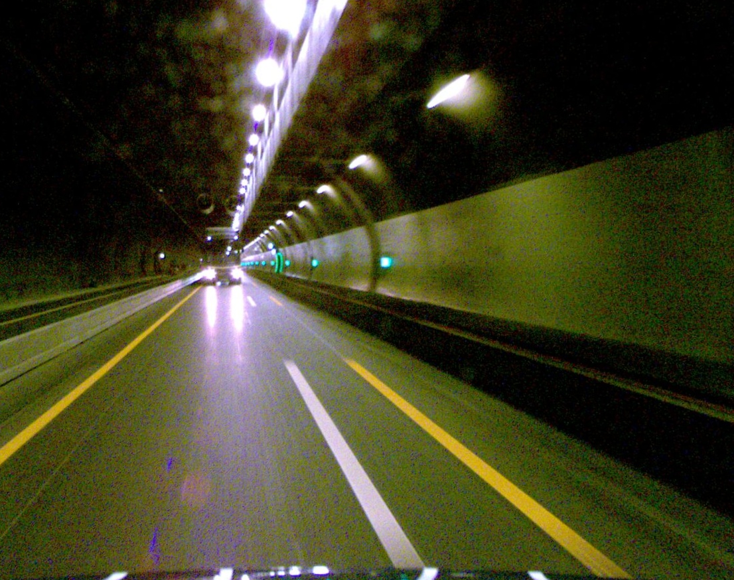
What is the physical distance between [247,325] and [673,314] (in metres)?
9.05

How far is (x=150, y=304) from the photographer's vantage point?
68.5 feet

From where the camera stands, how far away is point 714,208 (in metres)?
9.15

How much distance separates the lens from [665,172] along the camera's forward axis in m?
9.76

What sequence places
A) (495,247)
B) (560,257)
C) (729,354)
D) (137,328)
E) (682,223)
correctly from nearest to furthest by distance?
(729,354), (682,223), (560,257), (137,328), (495,247)

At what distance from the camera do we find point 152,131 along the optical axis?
27069 mm

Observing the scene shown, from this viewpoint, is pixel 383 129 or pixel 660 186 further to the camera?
pixel 383 129

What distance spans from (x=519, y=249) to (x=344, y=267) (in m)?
20.6

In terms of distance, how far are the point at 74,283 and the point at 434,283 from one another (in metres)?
26.4

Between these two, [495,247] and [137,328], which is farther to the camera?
[495,247]

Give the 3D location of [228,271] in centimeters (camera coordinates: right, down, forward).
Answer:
(-978, -132, 4098)

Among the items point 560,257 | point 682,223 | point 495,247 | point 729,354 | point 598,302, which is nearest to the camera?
point 729,354

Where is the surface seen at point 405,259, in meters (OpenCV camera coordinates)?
(1.17, -1.16, 23.17)

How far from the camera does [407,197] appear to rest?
20727 mm

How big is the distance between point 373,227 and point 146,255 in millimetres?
51951

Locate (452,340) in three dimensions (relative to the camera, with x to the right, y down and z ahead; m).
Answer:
(1.52, 0.95, 12.58)

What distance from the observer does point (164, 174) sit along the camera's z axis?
39598 mm

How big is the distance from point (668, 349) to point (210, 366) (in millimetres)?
6688

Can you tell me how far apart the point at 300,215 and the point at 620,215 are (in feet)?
111

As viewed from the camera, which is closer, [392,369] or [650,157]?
[392,369]

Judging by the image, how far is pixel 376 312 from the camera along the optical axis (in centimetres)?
1849

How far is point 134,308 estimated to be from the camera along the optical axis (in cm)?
1775

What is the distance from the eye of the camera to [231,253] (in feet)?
134
